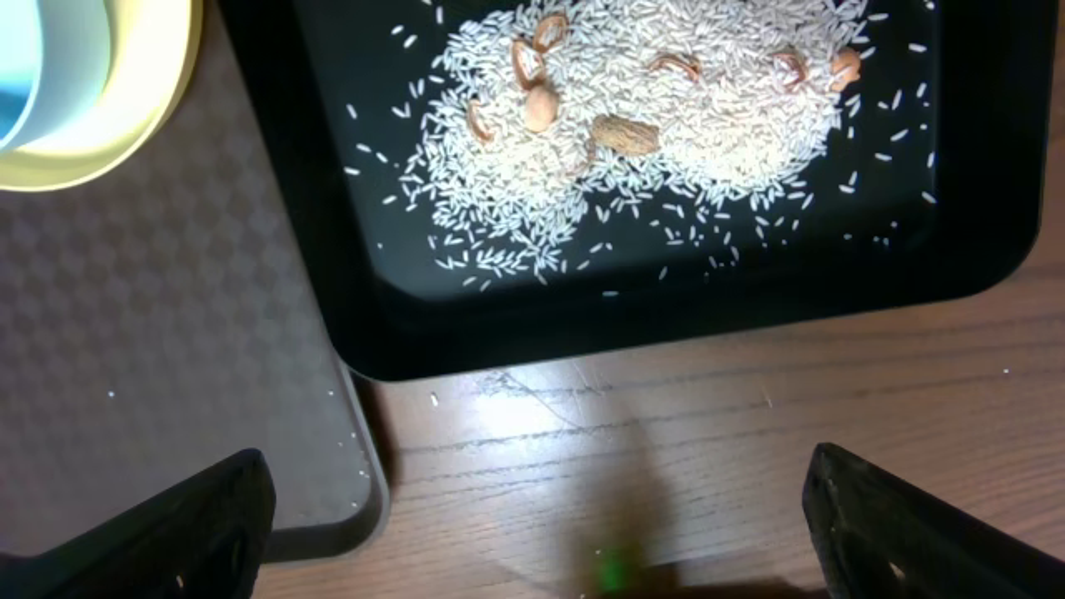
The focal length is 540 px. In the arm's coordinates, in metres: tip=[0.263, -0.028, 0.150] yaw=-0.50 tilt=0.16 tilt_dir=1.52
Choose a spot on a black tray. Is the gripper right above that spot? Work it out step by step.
Black tray: pixel (416, 326)
Spot straight below the gripper: (554, 273)
Gap right in the picture ≈ -0.067 m
Gap up in the picture ≈ -0.028 m
Picture right, in the arm's axes = (cos(yaw), sin(yaw)) = (cos(-0.50), sin(-0.50)) = (0.878, -0.479)
Picture up, in the arm's axes = (-sin(yaw), cos(yaw)) = (0.479, 0.878)
Move = gap right × picture right + gap up × picture up = -0.067 × (0.878, -0.479) + (-0.028) × (0.479, 0.878) = (-0.072, 0.008) m
Target = tip + move = (0.263, -0.028) + (-0.072, 0.008) = (0.191, -0.020) m
Length of the move = √((-0.072)² + 0.008²) = 0.072 m
Lined up (within 0.02 m)? 0.072 ≥ 0.02, so no
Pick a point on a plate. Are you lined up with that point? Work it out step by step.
Plate: pixel (87, 148)
Spot straight below the gripper: (554, 273)
Gap right in the picture ≈ -0.211 m
Gap up in the picture ≈ 0.056 m
Picture right, in the arm's axes = (cos(yaw), sin(yaw)) = (cos(-0.50), sin(-0.50)) = (0.878, -0.479)
Picture up, in the arm's axes = (-sin(yaw), cos(yaw)) = (0.479, 0.878)
Move = gap right × picture right + gap up × picture up = -0.211 × (0.878, -0.479) + 0.056 × (0.479, 0.878) = (-0.158, 0.150) m
Target = tip + move = (0.263, -0.028) + (-0.158, 0.150) = (0.105, 0.122) m
Length of the move = √((-0.158)² + 0.150²) = 0.218 m
Lined up (within 0.02 m)? 0.218 ≥ 0.02, so no
